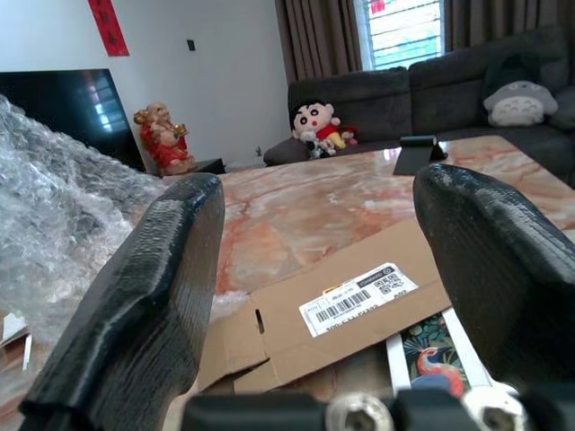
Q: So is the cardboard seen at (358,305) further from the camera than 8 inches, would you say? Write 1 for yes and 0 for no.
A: 1
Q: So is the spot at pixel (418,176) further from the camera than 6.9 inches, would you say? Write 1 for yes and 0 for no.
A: 0
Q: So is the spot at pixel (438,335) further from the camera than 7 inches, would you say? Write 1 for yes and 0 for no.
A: 1
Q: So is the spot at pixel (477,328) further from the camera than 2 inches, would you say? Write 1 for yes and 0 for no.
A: 1
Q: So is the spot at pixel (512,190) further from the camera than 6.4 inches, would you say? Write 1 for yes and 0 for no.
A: 0
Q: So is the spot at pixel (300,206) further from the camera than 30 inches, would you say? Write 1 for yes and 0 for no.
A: 0
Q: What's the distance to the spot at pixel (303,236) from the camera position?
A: I'd say 21.1 inches.
